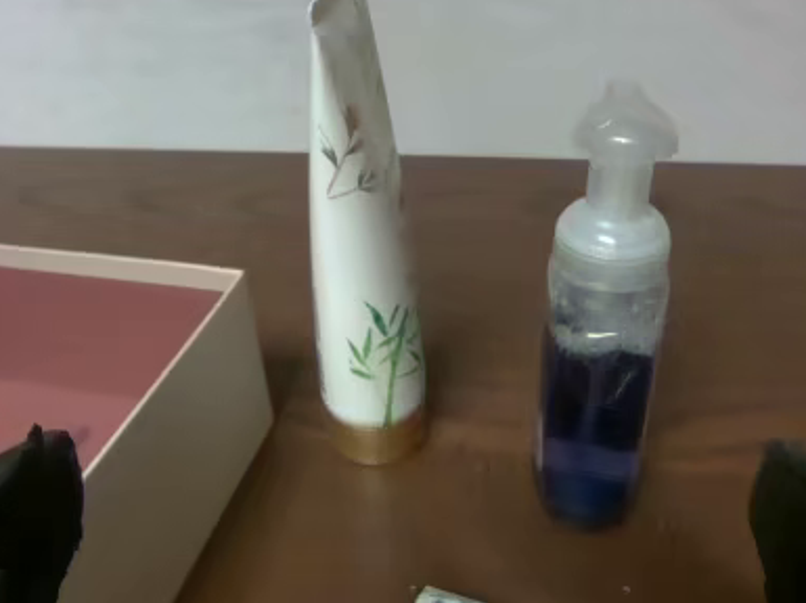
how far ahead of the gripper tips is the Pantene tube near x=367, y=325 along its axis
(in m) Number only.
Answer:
0.163
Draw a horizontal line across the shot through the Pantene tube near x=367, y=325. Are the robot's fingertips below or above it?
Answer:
below
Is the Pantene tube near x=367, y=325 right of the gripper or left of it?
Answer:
left
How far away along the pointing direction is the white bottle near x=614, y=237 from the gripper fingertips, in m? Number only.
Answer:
0.140
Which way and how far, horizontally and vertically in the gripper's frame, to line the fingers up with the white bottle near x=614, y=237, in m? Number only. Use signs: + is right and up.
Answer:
0.067, -0.024
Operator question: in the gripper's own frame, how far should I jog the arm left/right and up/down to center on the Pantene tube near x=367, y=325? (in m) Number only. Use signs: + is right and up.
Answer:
-0.020, -0.073
